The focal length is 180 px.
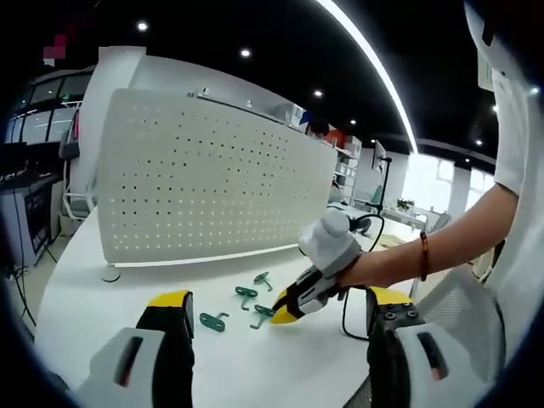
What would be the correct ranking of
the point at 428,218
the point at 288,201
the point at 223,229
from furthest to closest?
1. the point at 428,218
2. the point at 288,201
3. the point at 223,229

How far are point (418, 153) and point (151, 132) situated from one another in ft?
20.870

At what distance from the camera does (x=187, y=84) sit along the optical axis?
2.025 m

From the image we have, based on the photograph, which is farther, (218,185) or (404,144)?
(404,144)

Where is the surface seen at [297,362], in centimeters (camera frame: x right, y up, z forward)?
(3.0, -22.2, 18.7)

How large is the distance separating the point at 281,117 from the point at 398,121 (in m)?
3.079

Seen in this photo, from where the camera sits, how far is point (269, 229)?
52.9 centimetres

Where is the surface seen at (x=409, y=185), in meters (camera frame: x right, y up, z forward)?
(4.114, 0.699, 4.454)

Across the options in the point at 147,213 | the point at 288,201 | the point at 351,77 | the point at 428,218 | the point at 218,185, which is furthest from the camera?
the point at 428,218

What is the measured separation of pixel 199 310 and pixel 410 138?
495.3cm

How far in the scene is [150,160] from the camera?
0.277 meters

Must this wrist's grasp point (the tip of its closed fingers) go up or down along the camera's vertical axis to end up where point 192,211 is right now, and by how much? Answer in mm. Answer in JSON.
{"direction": "up", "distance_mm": 44}

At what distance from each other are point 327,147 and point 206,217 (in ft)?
1.536

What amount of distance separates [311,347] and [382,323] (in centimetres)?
22.8

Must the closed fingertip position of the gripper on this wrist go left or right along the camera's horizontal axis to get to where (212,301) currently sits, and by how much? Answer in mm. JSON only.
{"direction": "left", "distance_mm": 116}

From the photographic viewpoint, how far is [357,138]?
482.9 centimetres

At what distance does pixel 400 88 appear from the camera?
213.6 cm

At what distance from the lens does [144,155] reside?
0.869 feet

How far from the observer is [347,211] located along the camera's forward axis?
1646 millimetres

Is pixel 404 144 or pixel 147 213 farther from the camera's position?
pixel 404 144

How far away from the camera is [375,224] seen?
1.263m

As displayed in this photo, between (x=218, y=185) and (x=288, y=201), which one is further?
(x=288, y=201)

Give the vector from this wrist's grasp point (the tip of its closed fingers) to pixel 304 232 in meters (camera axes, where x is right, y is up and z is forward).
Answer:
(0.041, 0.017, 0.121)

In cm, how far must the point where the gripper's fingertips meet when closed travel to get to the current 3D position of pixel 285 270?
34.8

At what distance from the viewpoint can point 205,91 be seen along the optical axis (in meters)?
1.770

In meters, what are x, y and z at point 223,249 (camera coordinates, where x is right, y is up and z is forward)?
(-0.137, -0.107, 0.445)

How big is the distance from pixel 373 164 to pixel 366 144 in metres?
3.955
